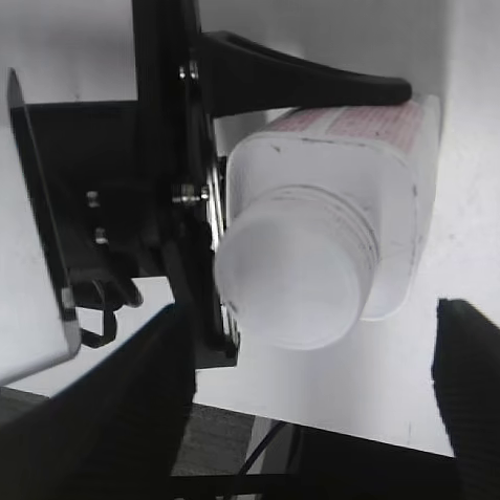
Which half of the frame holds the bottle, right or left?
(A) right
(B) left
(A)
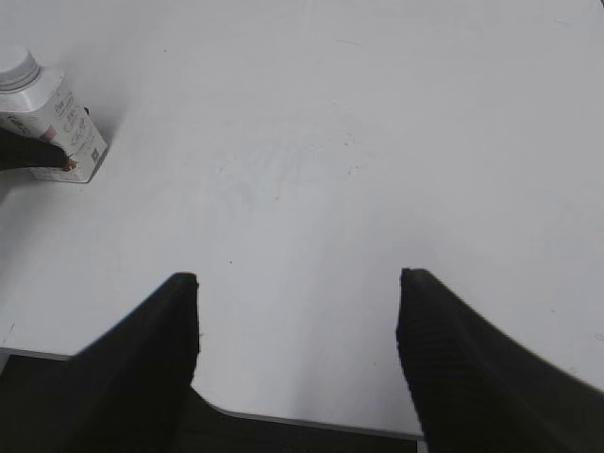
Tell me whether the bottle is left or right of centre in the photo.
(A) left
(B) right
(A)
